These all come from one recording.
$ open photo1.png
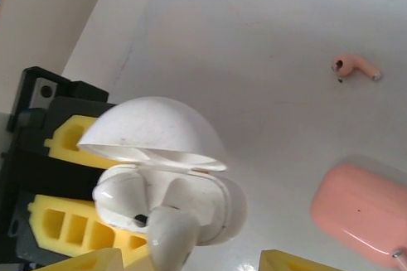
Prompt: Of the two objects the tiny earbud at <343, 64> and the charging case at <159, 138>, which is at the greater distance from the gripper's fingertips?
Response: The tiny earbud.

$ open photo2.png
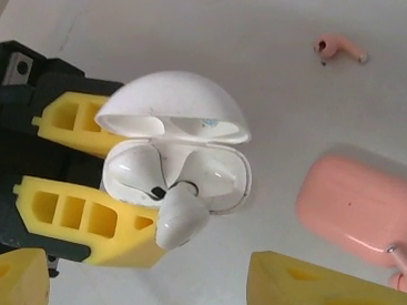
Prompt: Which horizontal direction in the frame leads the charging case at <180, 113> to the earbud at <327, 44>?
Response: Right.

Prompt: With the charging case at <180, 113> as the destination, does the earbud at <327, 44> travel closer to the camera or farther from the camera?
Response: Closer.

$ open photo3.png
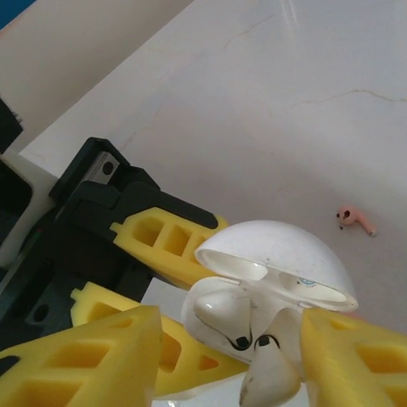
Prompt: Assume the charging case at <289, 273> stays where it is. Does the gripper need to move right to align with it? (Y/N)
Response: Y.

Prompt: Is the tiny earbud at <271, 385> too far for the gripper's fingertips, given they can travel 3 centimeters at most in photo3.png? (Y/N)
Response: N.

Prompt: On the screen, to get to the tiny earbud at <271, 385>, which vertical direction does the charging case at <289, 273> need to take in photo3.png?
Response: Down.

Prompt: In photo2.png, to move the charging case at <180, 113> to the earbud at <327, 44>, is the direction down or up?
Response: Up.

